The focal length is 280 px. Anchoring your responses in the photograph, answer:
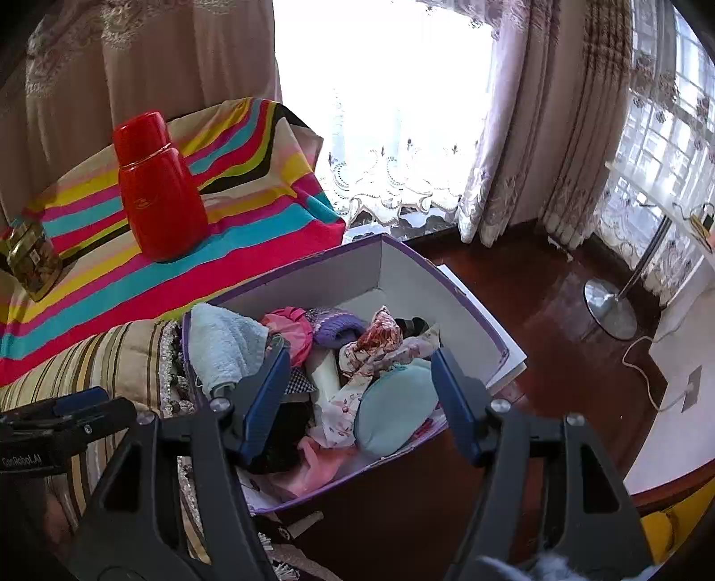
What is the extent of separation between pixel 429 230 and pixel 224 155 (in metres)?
0.987

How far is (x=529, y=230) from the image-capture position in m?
1.507

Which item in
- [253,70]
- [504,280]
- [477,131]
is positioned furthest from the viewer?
[504,280]

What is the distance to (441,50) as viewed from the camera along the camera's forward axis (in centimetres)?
74.3

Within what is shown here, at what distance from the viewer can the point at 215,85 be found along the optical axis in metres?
0.550

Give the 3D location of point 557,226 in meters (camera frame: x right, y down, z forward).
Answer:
(1.173, -0.311, 1.317)

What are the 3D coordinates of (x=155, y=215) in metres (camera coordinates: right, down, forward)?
(-0.295, -0.091, 0.306)

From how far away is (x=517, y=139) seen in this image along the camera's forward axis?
853 millimetres

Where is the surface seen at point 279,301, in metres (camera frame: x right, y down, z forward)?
(-0.111, 0.031, 0.366)

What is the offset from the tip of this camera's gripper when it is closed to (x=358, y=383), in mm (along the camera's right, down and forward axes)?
(-4, 81, 166)

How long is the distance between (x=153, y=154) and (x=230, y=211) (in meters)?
0.198

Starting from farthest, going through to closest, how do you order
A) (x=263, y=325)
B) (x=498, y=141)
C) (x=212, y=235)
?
(x=498, y=141)
(x=212, y=235)
(x=263, y=325)

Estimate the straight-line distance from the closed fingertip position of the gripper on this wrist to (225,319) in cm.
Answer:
18.3

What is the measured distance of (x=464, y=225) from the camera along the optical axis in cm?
120.2

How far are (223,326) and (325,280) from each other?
7.04 inches

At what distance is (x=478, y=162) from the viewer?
1001 mm

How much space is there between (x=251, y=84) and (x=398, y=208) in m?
0.765

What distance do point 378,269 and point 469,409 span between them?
1.198 feet

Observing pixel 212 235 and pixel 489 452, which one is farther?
pixel 212 235

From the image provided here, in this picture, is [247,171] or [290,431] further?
[247,171]

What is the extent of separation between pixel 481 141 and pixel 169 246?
3.690 ft

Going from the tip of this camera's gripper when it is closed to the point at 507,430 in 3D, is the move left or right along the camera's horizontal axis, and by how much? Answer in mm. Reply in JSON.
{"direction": "right", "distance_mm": 42}

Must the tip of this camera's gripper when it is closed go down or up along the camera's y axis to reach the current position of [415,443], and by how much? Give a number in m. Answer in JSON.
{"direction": "down", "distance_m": 0.102}

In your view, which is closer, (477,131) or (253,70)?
(253,70)

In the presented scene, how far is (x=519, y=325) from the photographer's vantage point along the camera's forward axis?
1.080 metres

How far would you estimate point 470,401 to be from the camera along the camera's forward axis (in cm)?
8.0

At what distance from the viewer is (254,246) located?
1.266 feet
